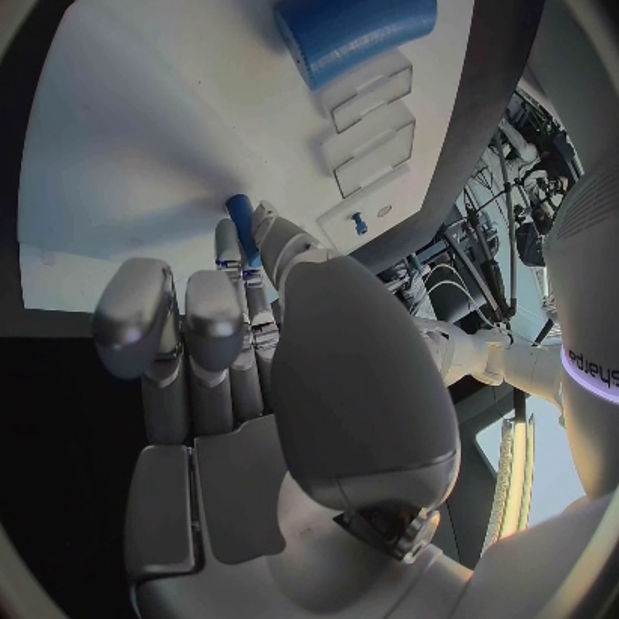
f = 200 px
How far away does the small blue peg at <243, 220> sit from the point where this was shot? It's 11.5 cm away.
At what distance from the camera does the spot at <318, 100> appear? Its depth is about 9.3 cm.
From this vantage point, how far off is the spot at <377, 246>? Close to 40.2 cm.
What's the distance from my viewpoint to the spot at <371, 97>? About 9.0 cm.
